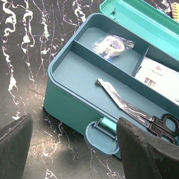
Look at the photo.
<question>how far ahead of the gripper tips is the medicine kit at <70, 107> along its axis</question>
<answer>Still 7.8 cm.</answer>
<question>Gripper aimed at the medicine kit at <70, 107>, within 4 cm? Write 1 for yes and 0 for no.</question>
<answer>0</answer>
